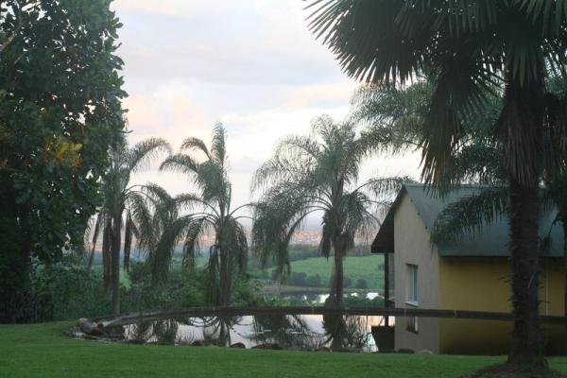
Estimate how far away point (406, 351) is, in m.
13.898
